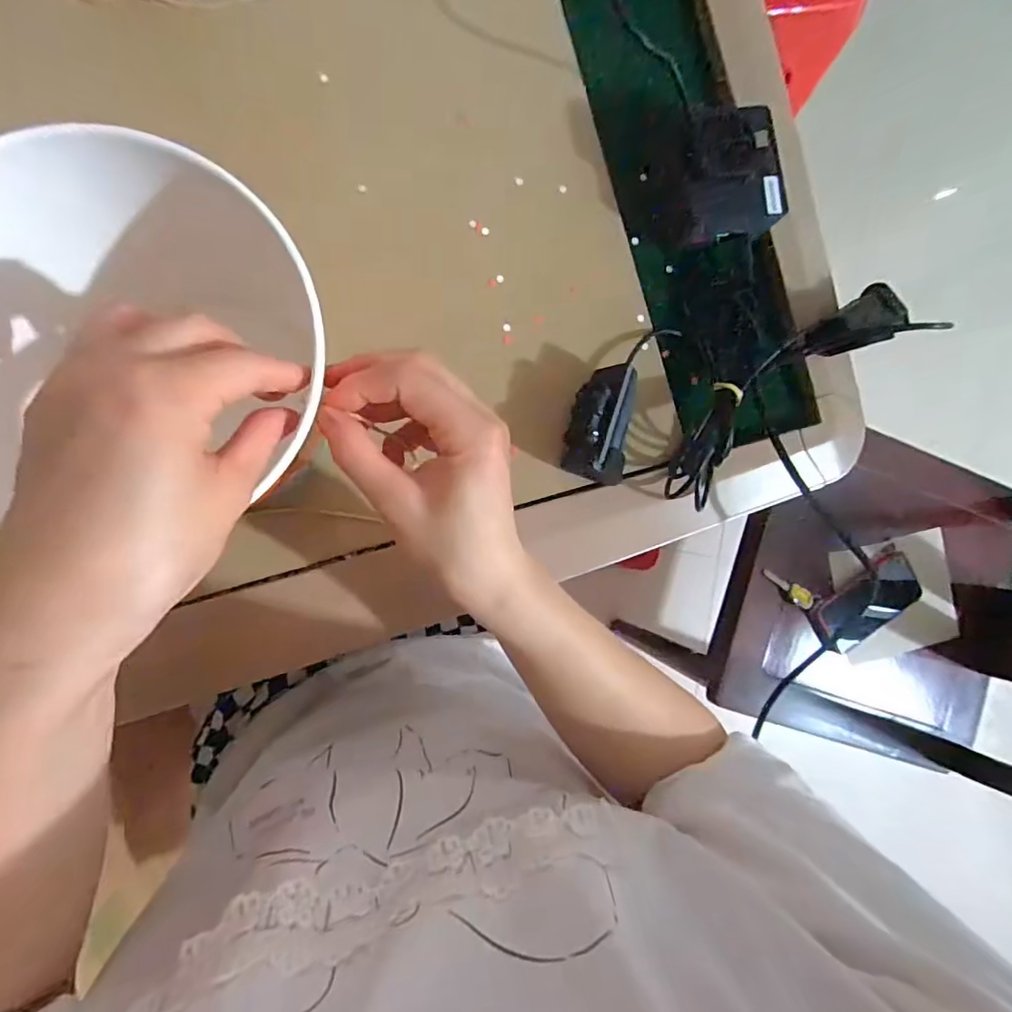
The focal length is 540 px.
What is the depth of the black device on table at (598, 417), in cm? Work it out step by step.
Endpoints: (615, 364), (597, 483)
Physical span ≈ 8.0 cm
Apparent span = √((615 − 597)² + (483 − 364)²) = 120 px
Distance = focal length × physical span / apparent span = 540 × 8.0 / 120 = 36.0 cm
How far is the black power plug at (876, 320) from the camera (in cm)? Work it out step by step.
Endpoints: (803, 355), (948, 321)
Physical span ≈ 10.8 cm
Apparent span = √((948 − 803)² + (355 − 321)²) = 149 px
Distance = focal length × physical span / apparent span = 540 × 10.8 / 149 = 39.1 cm
